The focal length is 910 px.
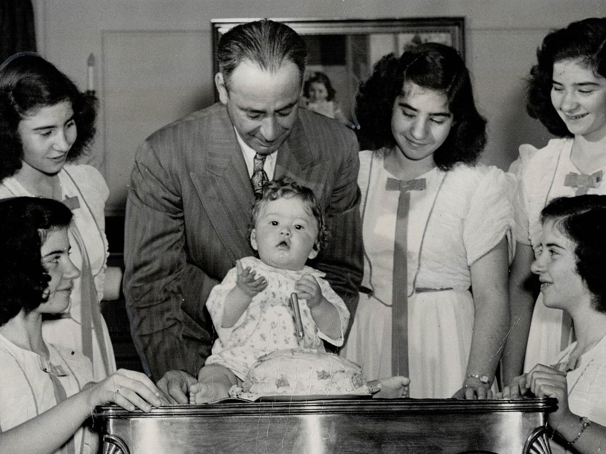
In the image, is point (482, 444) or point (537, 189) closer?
point (482, 444)

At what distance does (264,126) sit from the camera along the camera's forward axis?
3081 millimetres

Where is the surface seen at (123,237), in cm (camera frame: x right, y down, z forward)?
(-62, 4, 315)

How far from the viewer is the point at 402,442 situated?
220cm

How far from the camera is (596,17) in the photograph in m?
3.19

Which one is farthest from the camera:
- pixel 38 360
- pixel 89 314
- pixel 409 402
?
pixel 89 314

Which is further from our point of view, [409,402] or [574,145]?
[574,145]

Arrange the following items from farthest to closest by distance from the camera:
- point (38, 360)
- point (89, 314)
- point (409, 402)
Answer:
point (89, 314)
point (38, 360)
point (409, 402)

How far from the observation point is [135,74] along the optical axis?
324cm

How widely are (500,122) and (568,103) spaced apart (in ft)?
0.82

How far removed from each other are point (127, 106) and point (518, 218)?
1425 mm

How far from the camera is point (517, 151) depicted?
3253 millimetres

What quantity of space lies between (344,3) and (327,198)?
2.43ft

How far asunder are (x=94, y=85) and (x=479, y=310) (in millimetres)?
1551

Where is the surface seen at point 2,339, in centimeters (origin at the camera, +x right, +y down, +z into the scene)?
(-86, 32, 263)

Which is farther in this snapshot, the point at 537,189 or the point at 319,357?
the point at 537,189

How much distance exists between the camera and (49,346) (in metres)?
2.77

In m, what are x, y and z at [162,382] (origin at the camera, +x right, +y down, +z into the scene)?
(-0.42, 0.46, 2.69)

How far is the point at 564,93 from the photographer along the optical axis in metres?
3.14

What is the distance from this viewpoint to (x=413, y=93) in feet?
10.3

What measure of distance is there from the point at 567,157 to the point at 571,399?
0.92 meters

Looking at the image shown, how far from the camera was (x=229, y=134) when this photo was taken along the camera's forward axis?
311 cm

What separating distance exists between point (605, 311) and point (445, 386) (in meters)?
0.63
